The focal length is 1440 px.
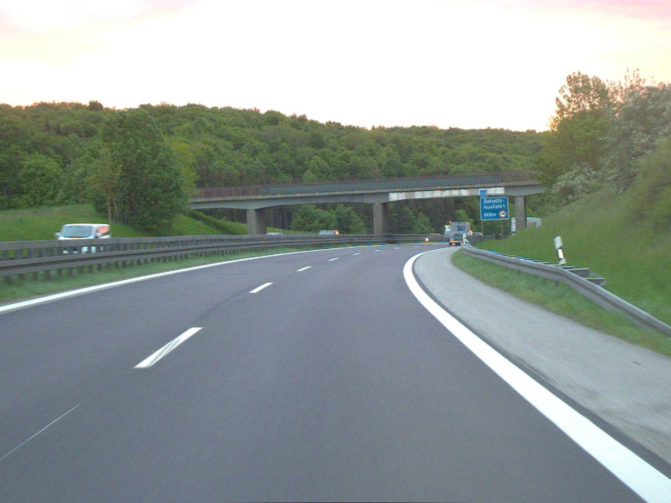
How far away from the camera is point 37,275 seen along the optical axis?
33.0 meters

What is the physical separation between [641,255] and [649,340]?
70.7ft

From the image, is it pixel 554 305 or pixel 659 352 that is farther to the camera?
pixel 554 305

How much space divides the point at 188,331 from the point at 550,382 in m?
7.56

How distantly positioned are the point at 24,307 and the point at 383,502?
18412 millimetres

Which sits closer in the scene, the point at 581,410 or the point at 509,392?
the point at 581,410

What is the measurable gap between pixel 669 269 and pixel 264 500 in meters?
26.0

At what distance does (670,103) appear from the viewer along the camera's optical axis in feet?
236

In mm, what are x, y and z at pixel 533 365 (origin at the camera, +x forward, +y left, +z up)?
(15919, -2195, -1258)

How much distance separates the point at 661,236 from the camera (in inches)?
1750

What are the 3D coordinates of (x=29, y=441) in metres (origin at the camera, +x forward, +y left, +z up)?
(10.14, 2.16, -1.33)

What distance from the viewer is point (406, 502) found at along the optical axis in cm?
812

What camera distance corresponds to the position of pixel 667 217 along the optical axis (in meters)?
45.0

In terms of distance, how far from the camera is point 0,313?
78.6 ft

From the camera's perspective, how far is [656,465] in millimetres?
9331

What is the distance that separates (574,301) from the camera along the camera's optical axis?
26.4 m

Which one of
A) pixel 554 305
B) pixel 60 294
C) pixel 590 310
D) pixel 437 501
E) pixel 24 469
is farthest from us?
pixel 60 294

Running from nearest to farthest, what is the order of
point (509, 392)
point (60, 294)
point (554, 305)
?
point (509, 392) < point (554, 305) < point (60, 294)

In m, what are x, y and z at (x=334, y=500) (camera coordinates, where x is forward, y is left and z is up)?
(8.11, 0.01, -1.40)

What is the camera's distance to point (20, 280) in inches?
1241

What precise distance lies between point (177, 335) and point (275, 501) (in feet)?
38.6

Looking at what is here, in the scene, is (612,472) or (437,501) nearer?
(437,501)

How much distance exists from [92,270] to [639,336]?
22.9 m
